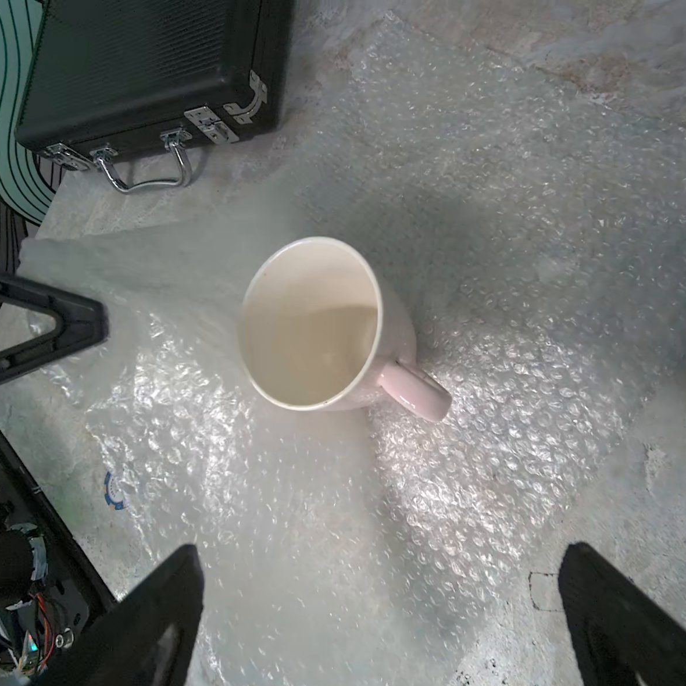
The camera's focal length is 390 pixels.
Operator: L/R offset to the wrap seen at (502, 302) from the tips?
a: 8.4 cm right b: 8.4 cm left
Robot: a
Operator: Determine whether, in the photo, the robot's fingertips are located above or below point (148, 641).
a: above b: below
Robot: a
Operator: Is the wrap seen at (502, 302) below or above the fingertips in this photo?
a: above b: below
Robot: a
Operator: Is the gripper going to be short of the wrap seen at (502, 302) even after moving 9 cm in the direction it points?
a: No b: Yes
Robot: b
